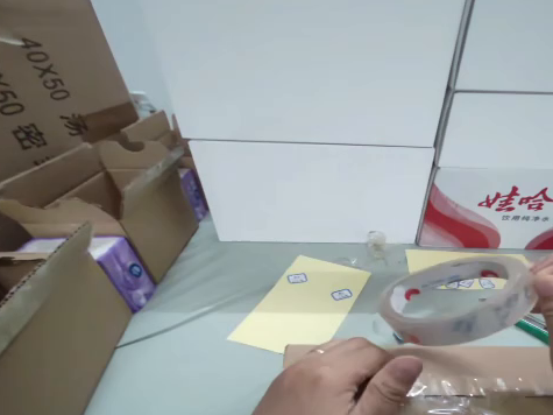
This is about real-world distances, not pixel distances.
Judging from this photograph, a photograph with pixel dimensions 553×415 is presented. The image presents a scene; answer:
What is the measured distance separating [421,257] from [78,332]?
0.48 metres

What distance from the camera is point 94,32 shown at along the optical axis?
756 millimetres

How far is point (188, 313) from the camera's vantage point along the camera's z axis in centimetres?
49.5

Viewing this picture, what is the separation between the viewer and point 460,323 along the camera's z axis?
0.501ft

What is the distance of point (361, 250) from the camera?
60.6cm

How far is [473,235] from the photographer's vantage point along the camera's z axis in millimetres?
579

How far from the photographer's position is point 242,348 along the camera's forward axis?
42.6cm

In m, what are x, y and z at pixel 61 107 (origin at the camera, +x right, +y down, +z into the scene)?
(-0.291, -0.173, 0.652)

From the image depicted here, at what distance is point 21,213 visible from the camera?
472mm

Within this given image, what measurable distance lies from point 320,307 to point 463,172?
13.01 inches

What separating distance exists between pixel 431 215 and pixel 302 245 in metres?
0.23

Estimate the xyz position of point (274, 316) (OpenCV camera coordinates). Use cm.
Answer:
(-0.5, 18.7, 47.1)

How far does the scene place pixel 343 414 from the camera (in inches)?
5.70

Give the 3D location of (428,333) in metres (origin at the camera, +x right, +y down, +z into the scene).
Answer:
(0.075, 0.083, 0.164)

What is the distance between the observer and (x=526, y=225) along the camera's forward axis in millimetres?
546
